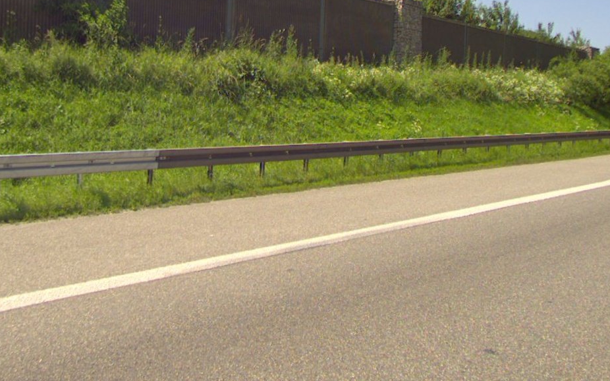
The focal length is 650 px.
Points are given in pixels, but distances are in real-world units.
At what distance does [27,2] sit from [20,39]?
1193 millimetres

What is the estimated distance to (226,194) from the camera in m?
10.8

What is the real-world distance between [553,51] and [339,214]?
3849 centimetres

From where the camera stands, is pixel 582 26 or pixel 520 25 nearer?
pixel 520 25

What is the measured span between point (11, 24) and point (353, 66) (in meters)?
11.6

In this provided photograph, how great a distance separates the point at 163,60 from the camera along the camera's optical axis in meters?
16.3

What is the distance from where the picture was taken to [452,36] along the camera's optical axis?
3244 cm

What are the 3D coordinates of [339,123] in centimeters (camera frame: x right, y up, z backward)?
(98, 189, -1953)

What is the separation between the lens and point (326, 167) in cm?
1358

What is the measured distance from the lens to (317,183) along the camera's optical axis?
495 inches

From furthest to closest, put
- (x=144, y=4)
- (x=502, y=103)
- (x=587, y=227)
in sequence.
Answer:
1. (x=502, y=103)
2. (x=144, y=4)
3. (x=587, y=227)

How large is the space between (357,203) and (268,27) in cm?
1283

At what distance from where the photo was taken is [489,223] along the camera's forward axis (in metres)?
9.06

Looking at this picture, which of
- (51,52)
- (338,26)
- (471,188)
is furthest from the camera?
(338,26)

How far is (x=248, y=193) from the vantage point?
36.4ft

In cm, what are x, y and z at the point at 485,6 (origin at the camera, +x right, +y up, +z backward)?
(974, 976, -3724)

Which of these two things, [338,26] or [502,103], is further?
[502,103]

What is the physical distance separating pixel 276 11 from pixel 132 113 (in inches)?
373

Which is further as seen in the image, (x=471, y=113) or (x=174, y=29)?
(x=471, y=113)

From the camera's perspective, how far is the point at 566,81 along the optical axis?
36.2m

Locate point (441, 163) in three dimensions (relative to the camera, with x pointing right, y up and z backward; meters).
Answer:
(3.15, 0.64, -16.36)

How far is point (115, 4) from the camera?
1625cm

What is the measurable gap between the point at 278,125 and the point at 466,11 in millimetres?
23077
